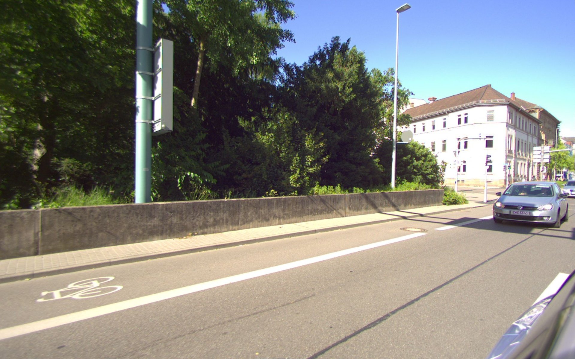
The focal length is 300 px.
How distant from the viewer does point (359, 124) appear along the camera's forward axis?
14590 mm

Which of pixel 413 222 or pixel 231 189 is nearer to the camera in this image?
pixel 231 189

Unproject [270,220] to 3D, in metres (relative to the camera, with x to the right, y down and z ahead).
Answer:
(-0.37, 1.21, 8.44)

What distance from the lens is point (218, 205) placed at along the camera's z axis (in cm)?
737

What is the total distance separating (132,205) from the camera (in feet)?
20.2

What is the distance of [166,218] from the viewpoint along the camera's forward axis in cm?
656

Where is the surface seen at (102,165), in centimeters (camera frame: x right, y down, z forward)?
(-568, -32, 934)

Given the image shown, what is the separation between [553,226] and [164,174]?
1197 cm

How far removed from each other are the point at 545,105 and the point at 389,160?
6355cm

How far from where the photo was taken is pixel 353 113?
13302 mm

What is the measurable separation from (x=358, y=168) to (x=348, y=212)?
9.80 feet

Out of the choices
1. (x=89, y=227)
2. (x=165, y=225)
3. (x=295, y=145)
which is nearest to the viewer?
(x=89, y=227)

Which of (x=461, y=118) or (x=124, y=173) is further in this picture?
(x=461, y=118)

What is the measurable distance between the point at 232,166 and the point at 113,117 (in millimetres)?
4397

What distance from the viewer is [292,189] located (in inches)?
376

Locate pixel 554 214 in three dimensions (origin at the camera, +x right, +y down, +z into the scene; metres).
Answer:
(8.42, 1.15, 9.23)

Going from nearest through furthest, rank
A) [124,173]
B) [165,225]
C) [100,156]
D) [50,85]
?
[165,225], [50,85], [124,173], [100,156]

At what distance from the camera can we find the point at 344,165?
42.5 feet

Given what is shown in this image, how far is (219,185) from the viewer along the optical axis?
33.4 ft

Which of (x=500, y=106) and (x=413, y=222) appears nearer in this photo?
(x=413, y=222)

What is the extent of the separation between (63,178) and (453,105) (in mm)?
55381

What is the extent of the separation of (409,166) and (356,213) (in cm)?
649

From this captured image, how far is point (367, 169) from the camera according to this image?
44.0 feet
